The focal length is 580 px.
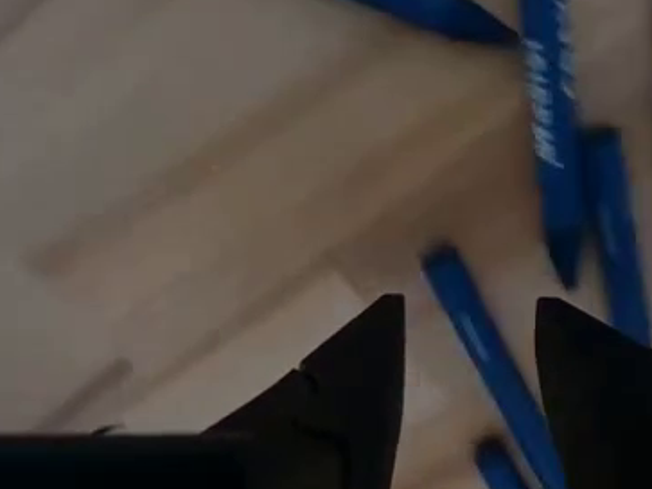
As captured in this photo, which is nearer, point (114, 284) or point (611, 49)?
point (611, 49)

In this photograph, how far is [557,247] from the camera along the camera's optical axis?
4.35 inches

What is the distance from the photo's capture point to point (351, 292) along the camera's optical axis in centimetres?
12.3

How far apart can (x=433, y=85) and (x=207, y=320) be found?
69mm

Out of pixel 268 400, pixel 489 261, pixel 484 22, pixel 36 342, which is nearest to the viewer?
pixel 268 400

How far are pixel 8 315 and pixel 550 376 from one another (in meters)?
0.11

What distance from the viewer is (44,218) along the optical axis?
0.410 feet

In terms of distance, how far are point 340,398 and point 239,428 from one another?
12 mm

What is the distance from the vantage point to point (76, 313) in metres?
0.13

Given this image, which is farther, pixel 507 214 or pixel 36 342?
pixel 36 342

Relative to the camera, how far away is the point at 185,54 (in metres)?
0.11

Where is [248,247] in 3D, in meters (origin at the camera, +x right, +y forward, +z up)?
(-0.015, 0.122, 0.000)

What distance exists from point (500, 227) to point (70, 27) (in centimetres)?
8.7

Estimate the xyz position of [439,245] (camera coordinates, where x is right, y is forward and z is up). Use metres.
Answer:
(0.023, 0.117, 0.000)

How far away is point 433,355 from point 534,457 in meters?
0.04

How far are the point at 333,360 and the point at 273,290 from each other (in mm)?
48

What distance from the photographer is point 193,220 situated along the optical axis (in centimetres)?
12.1

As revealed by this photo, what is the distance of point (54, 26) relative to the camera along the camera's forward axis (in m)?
0.11

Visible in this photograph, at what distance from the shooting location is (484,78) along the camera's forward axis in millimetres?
102

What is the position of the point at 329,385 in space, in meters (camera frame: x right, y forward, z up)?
(0.001, 0.071, -0.017)

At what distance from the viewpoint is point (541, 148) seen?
103 mm

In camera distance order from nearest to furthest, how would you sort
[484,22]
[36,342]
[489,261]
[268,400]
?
[268,400] → [484,22] → [489,261] → [36,342]
